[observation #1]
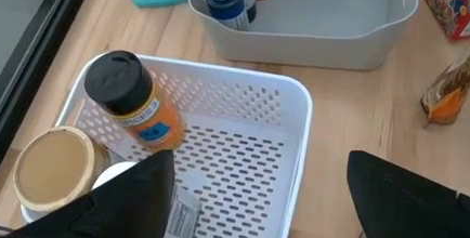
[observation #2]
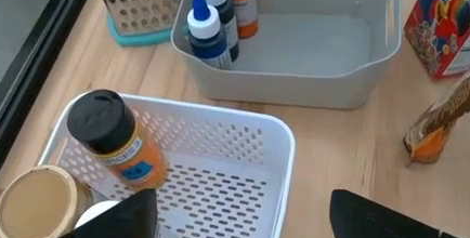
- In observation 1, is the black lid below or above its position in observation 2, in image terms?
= above
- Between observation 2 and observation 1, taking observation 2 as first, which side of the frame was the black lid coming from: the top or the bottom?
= the bottom
